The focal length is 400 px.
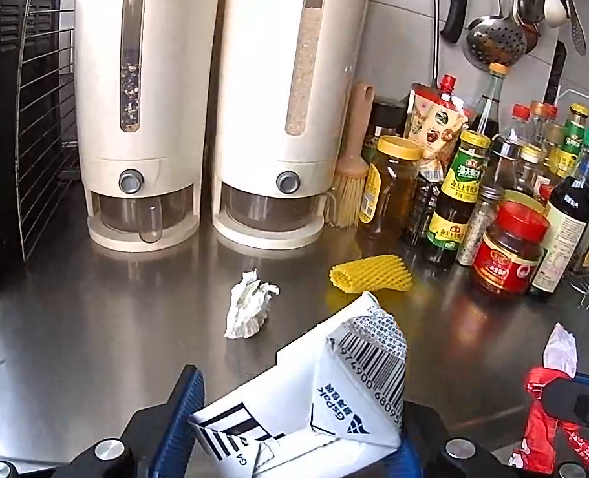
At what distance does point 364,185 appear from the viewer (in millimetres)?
547

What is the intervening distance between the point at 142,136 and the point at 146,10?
0.13m

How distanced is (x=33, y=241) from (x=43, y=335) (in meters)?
0.17

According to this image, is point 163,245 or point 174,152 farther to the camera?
point 163,245

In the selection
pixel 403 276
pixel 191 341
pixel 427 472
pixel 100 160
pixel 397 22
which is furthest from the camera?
pixel 397 22

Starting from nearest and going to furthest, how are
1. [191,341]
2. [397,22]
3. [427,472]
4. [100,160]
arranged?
[427,472] < [191,341] < [100,160] < [397,22]

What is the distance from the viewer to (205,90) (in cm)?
42.1

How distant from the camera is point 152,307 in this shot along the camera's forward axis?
1.206ft

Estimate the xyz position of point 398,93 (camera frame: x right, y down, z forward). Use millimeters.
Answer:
(167, -236, 597)

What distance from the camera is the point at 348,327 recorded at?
102 millimetres

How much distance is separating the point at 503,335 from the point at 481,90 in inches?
17.48

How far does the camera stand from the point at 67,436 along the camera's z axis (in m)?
0.23

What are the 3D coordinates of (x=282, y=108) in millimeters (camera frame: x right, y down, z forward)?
(-12, -137, 402)

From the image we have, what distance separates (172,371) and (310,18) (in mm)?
352

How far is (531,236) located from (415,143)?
211 mm

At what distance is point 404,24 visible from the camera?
54.0cm

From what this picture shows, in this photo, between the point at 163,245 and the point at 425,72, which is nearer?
the point at 163,245

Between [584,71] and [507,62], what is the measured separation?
47.4 cm

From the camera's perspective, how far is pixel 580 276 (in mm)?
472

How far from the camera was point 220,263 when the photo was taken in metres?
0.45

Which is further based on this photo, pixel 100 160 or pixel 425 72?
pixel 425 72

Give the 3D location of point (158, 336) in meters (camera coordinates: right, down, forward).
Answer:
(-0.122, 0.086, 0.335)

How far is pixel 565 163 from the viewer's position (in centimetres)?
55.4
